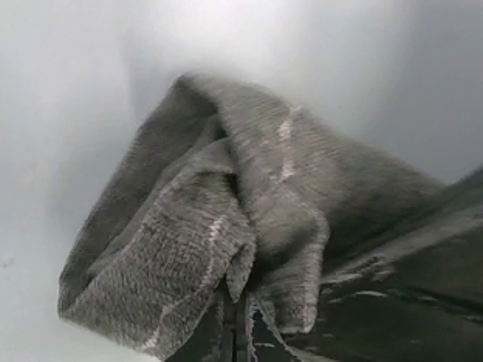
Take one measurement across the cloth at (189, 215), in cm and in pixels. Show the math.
Real size ≈ 5.8 cm
Opposite edges: (115, 174), (318, 288)
Size in the image = √((318 - 115)² + (288 - 174)²) = 233 px
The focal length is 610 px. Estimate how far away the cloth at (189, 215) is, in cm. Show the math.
Distance = focal length · real size / size in the image = 610 · 5.8 / 233 = 15.2 cm
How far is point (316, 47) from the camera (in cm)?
17.9
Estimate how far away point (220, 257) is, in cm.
13.2
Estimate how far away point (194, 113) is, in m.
0.161
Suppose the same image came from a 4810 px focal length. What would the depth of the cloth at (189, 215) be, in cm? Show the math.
Distance = focal length · real size / size in the image = 4810 · 5.8 / 233 = 119.7 cm
